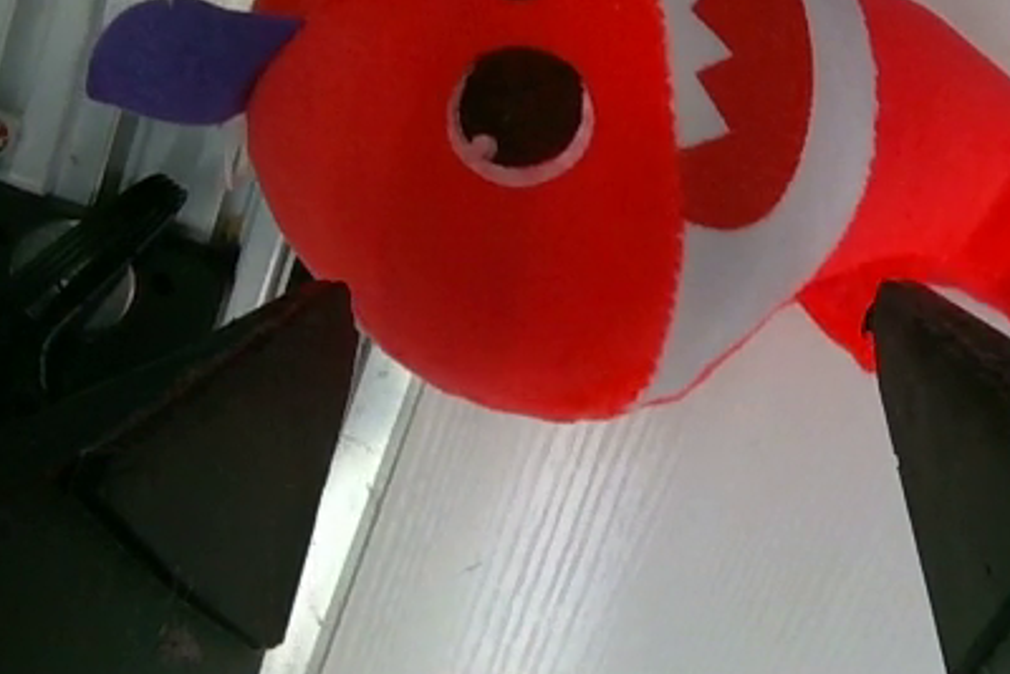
[request] Looking at this photo, which side of the purple fin holds the fish, left or right?
A: left B: right
[reply] B
[request] Pulling the purple fin to centre it in the picture: is the trailing edge its right or left side?
A: left B: right
[reply] A
